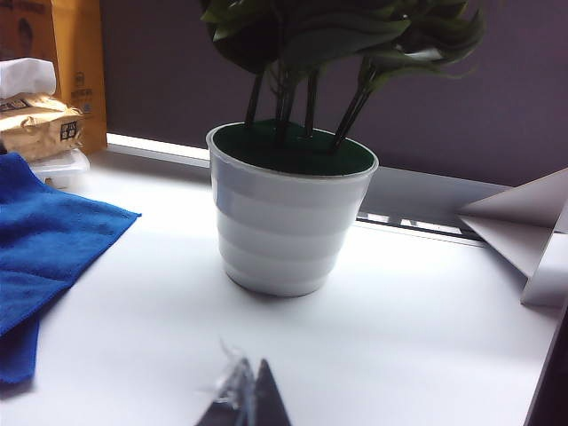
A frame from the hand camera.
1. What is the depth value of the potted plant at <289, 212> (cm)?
33.1 cm
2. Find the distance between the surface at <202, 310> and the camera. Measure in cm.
36.1 cm
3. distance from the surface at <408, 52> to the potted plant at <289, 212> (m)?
0.147 m
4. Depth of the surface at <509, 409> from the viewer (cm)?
30.5 cm
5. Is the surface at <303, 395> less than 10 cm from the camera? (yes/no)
no
